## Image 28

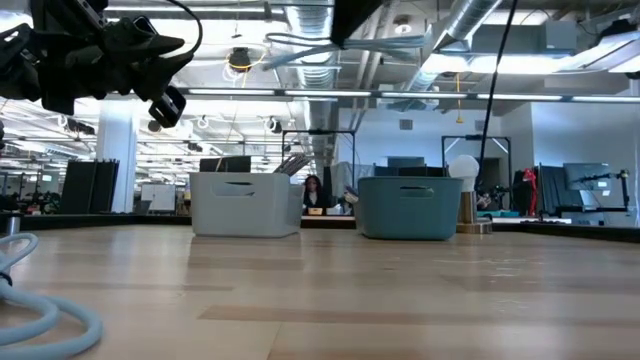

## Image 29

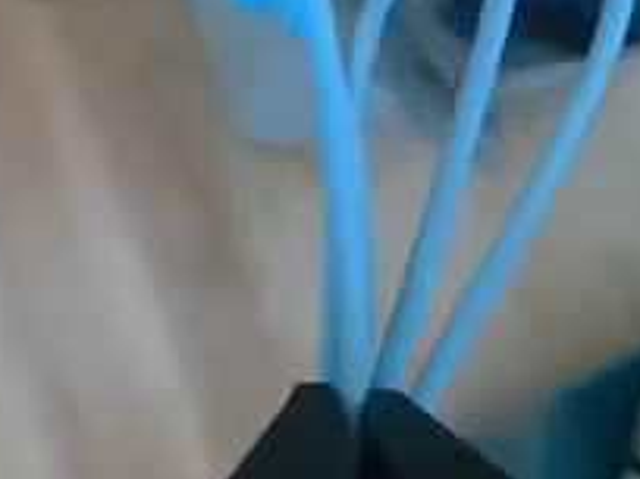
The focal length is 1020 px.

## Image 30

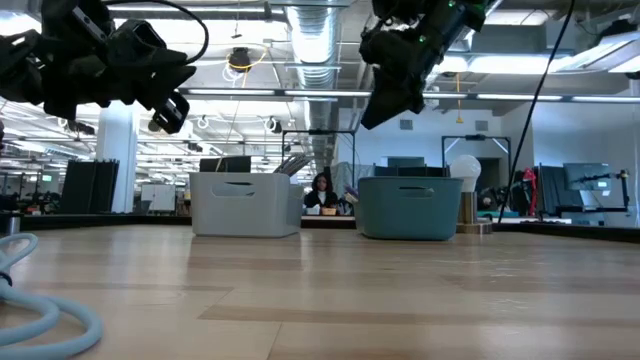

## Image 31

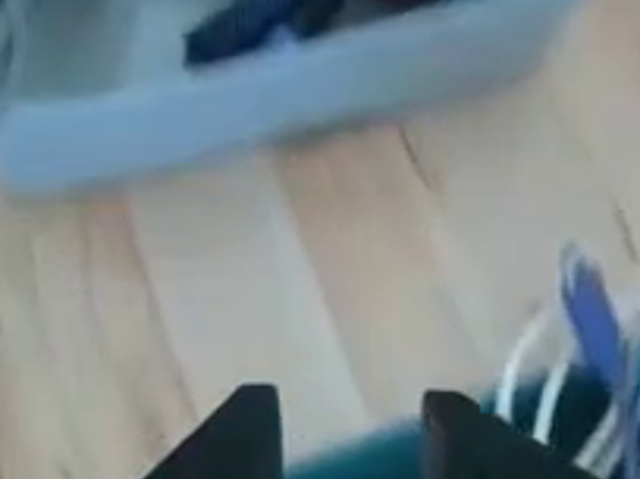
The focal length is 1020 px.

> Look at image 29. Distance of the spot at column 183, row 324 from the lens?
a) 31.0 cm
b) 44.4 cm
a) 31.0 cm
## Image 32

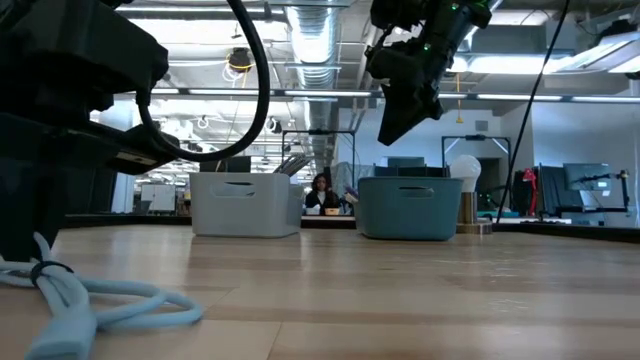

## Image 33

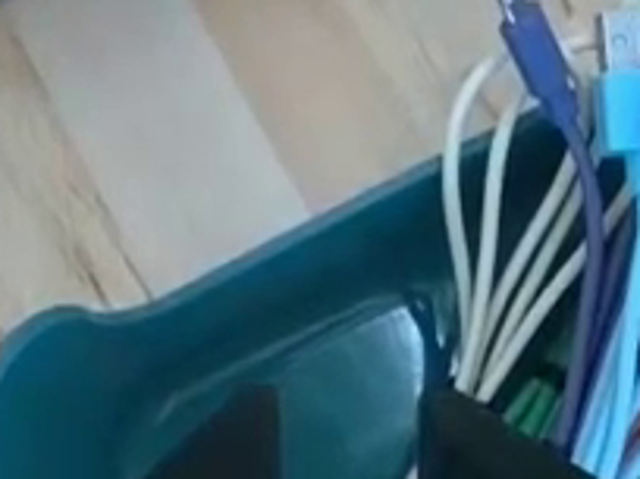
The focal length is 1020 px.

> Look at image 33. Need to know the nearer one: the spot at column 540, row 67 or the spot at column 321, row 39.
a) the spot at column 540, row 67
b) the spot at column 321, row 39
a) the spot at column 540, row 67
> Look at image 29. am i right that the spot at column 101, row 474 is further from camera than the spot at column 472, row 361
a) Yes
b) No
b) No
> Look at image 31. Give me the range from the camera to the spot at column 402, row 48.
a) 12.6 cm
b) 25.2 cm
b) 25.2 cm
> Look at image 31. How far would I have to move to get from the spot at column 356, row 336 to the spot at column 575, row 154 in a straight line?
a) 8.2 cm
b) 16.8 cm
a) 8.2 cm
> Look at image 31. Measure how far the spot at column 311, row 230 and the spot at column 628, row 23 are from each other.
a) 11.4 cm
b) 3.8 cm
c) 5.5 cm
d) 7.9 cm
a) 11.4 cm
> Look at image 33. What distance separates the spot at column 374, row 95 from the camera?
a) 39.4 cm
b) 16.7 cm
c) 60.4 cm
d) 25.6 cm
d) 25.6 cm
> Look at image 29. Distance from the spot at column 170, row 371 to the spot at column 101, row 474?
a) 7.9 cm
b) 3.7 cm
b) 3.7 cm
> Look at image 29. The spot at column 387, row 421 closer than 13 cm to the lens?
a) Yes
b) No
a) Yes
